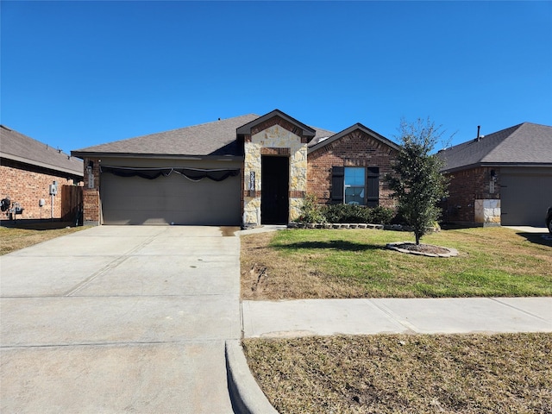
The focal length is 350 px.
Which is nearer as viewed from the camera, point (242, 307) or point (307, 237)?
point (242, 307)

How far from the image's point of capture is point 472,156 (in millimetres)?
17453

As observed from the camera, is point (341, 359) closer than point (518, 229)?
Yes

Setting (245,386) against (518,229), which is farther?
(518,229)

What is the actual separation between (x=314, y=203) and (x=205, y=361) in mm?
11674

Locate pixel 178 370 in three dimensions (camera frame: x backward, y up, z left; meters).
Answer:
(-3.14, -1.47, 0.87)

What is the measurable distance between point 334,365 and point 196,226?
12129mm

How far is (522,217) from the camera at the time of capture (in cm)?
1549

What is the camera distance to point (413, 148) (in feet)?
29.4

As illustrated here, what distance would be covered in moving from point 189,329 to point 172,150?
11928 mm

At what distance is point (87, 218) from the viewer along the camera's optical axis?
14344mm

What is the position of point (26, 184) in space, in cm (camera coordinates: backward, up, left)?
(-1756, 115, 1254)

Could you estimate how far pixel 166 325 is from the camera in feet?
13.7

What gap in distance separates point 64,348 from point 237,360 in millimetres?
1798

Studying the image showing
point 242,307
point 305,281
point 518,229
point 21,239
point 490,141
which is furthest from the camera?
point 490,141

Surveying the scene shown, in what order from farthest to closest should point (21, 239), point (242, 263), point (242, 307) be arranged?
point (21, 239), point (242, 263), point (242, 307)

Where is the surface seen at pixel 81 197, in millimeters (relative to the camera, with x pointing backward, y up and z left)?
(-16859, 437, 9377)

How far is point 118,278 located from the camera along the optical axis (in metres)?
6.40

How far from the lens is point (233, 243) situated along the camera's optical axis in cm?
1043

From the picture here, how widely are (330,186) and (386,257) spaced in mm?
7335

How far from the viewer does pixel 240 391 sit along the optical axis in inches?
107

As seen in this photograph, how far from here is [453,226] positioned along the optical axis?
53.8 ft

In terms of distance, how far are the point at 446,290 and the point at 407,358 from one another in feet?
9.30
